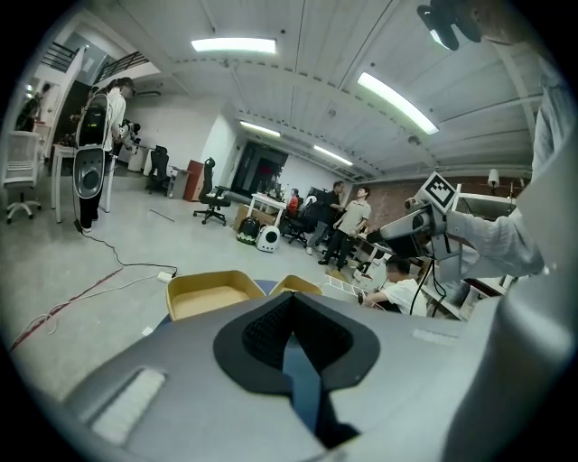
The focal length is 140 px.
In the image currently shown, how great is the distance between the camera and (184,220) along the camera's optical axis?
1.88m

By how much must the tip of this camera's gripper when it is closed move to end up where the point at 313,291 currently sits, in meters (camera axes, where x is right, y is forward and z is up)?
(0.056, 0.265, -0.132)

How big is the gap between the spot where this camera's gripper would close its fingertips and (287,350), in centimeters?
18.9

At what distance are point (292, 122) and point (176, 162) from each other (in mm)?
3126

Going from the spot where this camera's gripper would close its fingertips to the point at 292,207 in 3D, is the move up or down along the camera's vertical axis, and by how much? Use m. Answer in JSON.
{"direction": "up", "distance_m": 0.609}

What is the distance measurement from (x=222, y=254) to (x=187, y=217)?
1.22 meters

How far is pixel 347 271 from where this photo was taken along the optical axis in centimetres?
250.7

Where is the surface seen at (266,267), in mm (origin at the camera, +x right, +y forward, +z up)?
(-313, 1670, -491)

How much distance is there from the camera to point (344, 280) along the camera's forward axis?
190.7 centimetres

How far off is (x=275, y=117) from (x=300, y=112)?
2.974 feet

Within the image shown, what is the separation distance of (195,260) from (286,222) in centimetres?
243.8

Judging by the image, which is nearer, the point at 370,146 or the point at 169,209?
the point at 169,209

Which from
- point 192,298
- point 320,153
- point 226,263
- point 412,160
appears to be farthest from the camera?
point 320,153

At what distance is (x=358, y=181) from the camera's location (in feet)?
15.76

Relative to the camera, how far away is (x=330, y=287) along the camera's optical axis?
124.7 cm

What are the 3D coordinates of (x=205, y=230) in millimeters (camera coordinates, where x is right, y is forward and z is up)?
(-1323, 1897, -29)

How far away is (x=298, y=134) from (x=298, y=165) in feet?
4.46

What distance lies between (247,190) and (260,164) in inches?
43.55

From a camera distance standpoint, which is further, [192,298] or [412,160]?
[412,160]

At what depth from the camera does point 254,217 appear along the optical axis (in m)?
2.21

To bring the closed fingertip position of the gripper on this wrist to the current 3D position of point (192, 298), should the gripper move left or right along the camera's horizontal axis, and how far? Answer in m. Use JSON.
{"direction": "left", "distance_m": 0.200}

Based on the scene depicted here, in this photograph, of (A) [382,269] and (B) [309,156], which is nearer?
(A) [382,269]

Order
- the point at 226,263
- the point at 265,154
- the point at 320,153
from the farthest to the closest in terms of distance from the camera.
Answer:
the point at 265,154, the point at 320,153, the point at 226,263

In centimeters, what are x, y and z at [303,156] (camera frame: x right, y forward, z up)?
(43.4, 455.1, 258.8)

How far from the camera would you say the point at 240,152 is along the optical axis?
4.59 meters

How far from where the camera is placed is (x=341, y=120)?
2.30 metres

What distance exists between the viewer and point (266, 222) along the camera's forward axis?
224.2 centimetres
